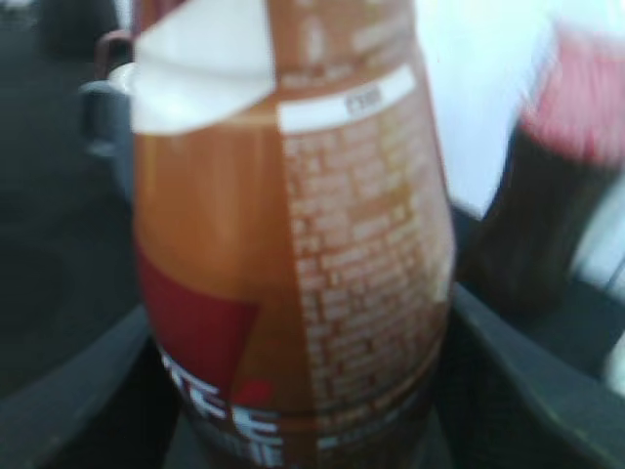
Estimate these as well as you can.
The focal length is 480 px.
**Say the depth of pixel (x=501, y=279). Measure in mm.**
~330 mm

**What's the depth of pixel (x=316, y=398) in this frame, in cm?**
~7.6 cm

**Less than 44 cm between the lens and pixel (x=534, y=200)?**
yes

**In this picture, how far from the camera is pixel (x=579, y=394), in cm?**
~7.1 cm

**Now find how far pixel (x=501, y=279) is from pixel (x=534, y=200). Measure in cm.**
~6.3 cm

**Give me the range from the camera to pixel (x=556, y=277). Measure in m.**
~0.318 m

